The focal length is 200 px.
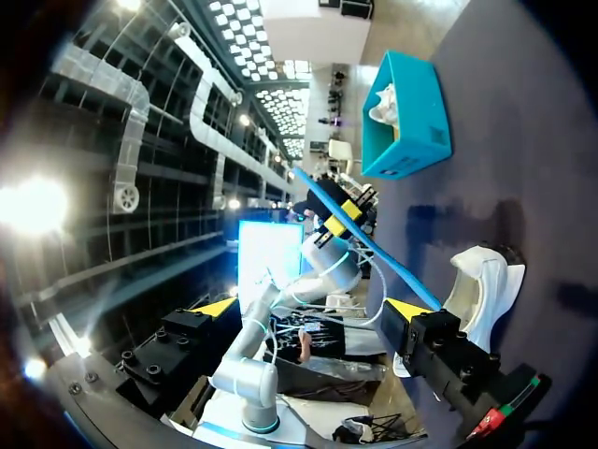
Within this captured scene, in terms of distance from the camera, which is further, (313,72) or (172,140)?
(313,72)

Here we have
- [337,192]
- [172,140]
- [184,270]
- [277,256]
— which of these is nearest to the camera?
[337,192]

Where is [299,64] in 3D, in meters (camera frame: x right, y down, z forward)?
(-0.430, -5.601, 4.891)

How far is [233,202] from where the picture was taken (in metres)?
7.034

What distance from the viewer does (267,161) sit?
771.4cm

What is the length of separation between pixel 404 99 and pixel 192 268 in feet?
19.832

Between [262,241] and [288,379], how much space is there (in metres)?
2.075

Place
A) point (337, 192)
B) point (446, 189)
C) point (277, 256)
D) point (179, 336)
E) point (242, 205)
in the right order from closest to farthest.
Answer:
point (179, 336) → point (337, 192) → point (446, 189) → point (277, 256) → point (242, 205)

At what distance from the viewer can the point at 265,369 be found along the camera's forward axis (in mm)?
401

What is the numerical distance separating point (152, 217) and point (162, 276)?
1490 mm

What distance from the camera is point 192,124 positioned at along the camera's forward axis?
3963mm

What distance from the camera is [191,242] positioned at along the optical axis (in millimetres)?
5184

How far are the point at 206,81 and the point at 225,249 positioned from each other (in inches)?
219.65

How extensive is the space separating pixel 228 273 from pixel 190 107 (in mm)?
5660

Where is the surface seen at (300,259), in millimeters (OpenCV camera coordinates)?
(-113, 283, 1869)

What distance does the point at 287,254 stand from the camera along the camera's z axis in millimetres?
1872

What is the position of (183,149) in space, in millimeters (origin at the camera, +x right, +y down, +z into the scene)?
(-3461, -2172, 4147)

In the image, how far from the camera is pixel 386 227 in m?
0.800

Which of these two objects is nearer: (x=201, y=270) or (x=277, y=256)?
(x=277, y=256)

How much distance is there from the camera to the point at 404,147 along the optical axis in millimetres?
371

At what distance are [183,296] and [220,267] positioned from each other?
194.9 centimetres

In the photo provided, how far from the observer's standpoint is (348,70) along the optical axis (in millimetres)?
5197

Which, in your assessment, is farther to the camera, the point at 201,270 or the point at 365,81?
the point at 201,270
